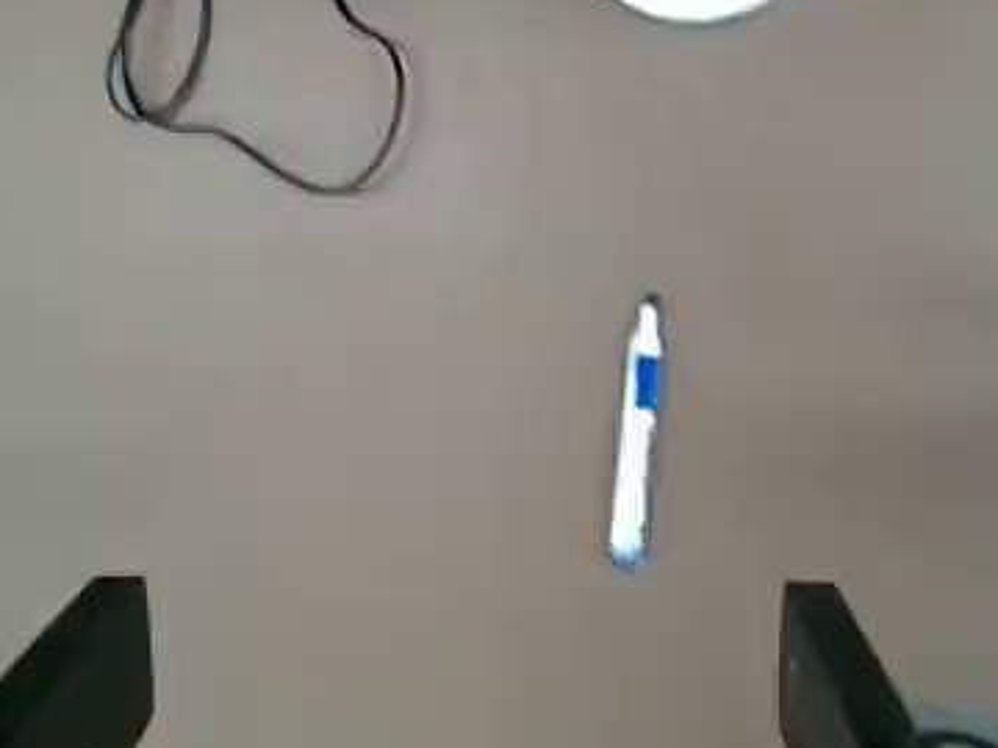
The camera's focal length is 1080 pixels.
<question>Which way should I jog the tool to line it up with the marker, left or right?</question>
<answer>The answer is right.</answer>
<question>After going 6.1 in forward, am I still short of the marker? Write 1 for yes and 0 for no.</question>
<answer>1</answer>
